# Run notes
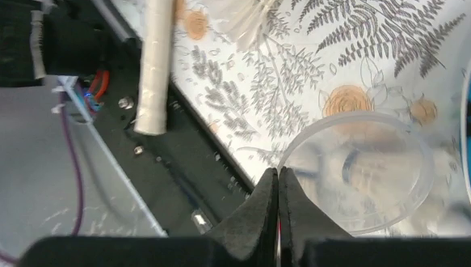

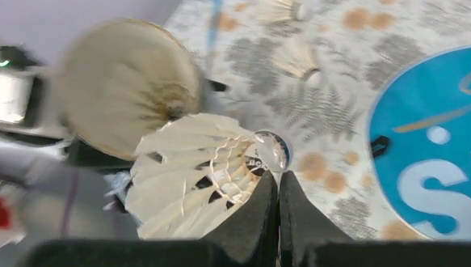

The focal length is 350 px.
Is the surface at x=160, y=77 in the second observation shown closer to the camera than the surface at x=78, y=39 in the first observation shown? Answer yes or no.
Yes.
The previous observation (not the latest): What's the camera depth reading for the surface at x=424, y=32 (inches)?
About 9.2 in.
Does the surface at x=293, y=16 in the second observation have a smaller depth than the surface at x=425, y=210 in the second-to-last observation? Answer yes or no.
No.
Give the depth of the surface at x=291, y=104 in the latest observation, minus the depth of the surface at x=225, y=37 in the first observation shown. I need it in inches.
7.7 in.
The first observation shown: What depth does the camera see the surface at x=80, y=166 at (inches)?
About 19.1 in.
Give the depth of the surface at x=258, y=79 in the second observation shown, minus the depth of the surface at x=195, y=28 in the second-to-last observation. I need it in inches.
8.9 in.
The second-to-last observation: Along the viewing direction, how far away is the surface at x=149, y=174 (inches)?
About 16.0 in.
